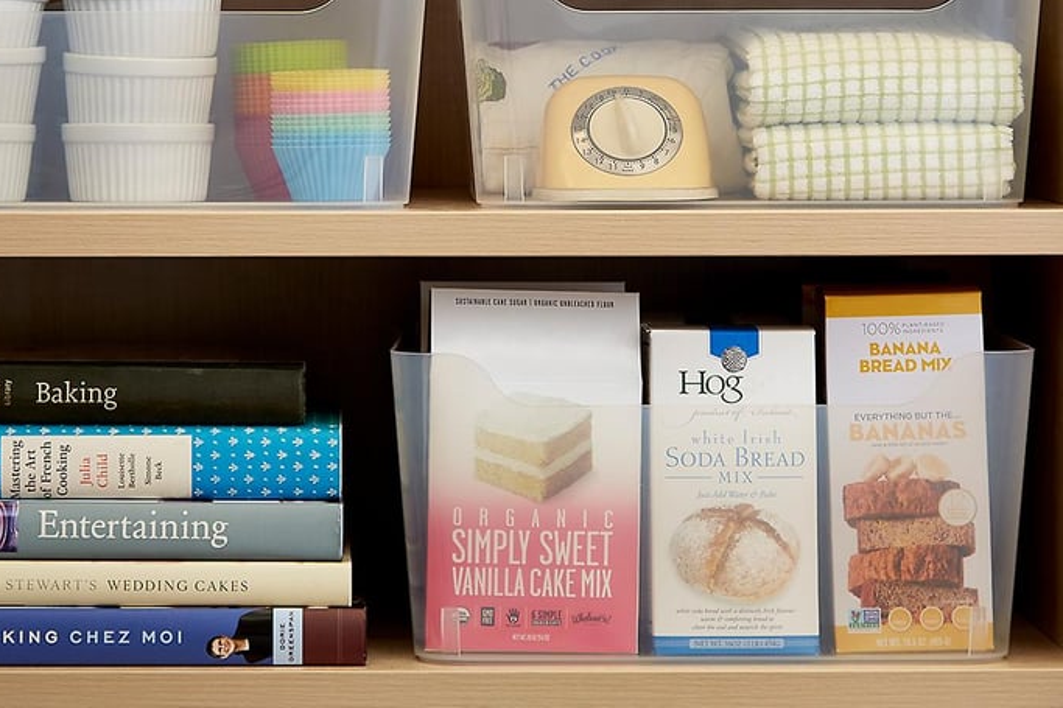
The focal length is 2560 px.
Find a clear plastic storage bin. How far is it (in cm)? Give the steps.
Position in the image: (456, 626)
Edges: (405, 518), (1017, 514)
Span in the image = sqrt((1017 - 405)^2 + (518 - 514)^2) = 612 px
True span ≈ 34.0 cm
Depth = focal length * true span / span in the image = 2560 * 34.0 / 612 = 142.2 cm
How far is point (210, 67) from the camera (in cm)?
141.0
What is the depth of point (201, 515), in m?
1.422
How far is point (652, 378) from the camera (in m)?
1.416
